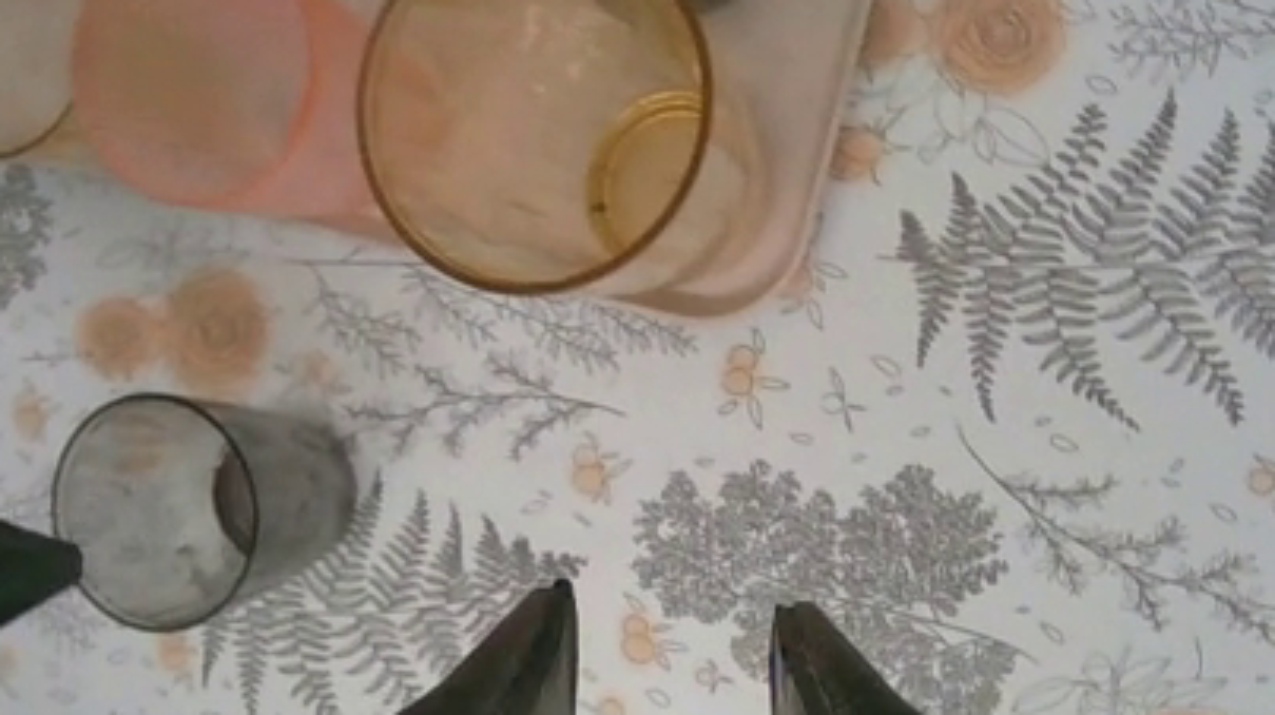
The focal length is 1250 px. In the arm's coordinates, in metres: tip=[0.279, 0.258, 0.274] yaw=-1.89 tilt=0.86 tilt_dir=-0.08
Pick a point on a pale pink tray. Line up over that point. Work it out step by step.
Pale pink tray: pixel (852, 1)
Going straight down, the gripper lands at: (902, 497)
Error right in the picture ≈ -0.016 m
Error up in the picture ≈ 0.156 m
Picture right, in the arm's axes = (cos(yaw), sin(yaw)) = (cos(-1.89), sin(-1.89)) = (-0.314, -0.949)
Picture up, in the arm's axes = (-sin(yaw), cos(yaw)) = (0.949, -0.314)
Move = error right × picture right + error up × picture up = -0.016 × (-0.314, -0.949) + 0.156 × (0.949, -0.314) = (0.153, -0.034) m
New position = tip + move = (0.279, 0.258) + (0.153, -0.034) = (0.432, 0.224) m
Length of the move = √(0.153² + (-0.034)²) = 0.157 m
Lined up before the move (within 0.02 m)? 0.157 ≥ 0.02, so no
